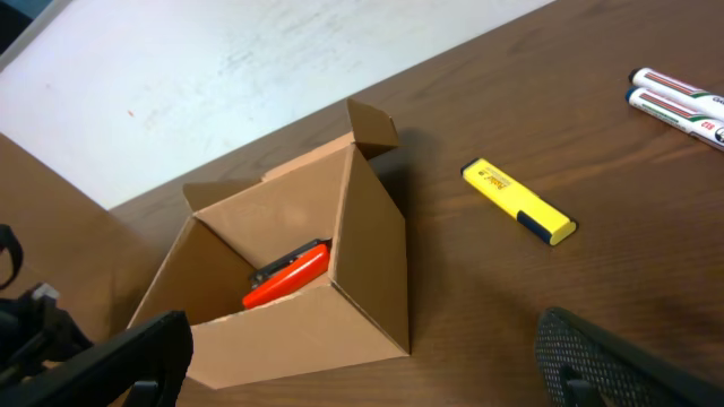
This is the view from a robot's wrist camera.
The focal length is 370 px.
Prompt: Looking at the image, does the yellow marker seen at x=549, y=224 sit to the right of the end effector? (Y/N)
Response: Y

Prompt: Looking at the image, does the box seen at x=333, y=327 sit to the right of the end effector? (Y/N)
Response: N

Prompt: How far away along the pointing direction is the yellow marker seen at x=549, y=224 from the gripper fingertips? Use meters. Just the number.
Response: 0.150

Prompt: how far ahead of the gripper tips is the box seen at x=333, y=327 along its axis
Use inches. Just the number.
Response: 4.2

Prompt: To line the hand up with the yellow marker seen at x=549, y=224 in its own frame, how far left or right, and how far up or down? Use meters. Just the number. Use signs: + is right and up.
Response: 0.129, -0.046

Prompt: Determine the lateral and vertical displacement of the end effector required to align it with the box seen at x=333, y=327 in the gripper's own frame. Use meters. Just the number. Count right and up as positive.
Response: -0.017, -0.097

